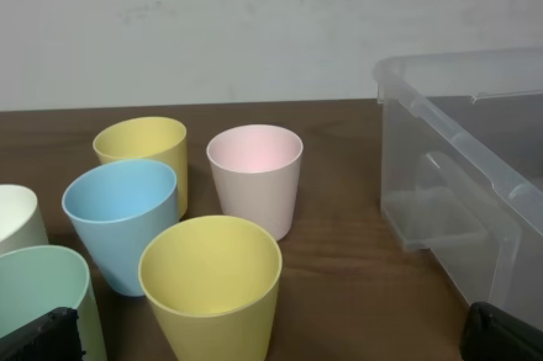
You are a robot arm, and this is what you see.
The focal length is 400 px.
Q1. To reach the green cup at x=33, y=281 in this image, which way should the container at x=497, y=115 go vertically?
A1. down

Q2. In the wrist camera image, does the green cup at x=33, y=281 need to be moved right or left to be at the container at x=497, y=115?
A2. right

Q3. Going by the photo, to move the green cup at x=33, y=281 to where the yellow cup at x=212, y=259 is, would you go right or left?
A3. right

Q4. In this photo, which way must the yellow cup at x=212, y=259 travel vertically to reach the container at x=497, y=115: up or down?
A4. up

